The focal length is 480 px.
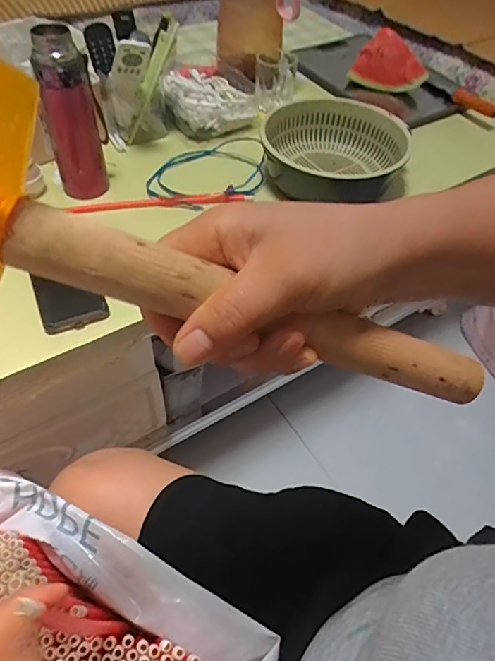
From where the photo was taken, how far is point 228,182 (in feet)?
2.547

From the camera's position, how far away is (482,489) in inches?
54.33

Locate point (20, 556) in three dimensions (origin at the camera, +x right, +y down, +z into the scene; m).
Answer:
(-0.181, 0.180, 0.379)

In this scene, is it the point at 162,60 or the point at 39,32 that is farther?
the point at 162,60

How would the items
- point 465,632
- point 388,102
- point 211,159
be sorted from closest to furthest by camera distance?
point 465,632 → point 211,159 → point 388,102

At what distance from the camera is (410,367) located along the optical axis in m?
0.253

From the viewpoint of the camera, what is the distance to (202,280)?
0.208 meters

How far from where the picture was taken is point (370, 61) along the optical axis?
95.1 centimetres

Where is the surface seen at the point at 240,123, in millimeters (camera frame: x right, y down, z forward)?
(-12, -373, 859)

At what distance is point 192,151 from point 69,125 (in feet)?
0.710

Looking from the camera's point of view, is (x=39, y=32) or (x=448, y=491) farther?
(x=448, y=491)

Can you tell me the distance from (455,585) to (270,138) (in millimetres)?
637

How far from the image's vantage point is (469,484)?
138.9cm

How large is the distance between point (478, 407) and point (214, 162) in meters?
0.961

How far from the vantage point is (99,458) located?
0.508 m

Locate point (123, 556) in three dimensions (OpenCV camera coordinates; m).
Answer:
(-0.109, 0.198, 0.416)

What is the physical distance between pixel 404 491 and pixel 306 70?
1.199m

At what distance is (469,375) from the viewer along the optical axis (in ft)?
0.878

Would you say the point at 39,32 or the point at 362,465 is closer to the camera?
the point at 39,32

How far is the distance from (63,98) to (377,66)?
2.106 feet

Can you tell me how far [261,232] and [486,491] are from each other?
4.739 feet

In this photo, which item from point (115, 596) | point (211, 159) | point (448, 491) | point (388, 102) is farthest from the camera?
point (448, 491)

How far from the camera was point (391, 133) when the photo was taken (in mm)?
772
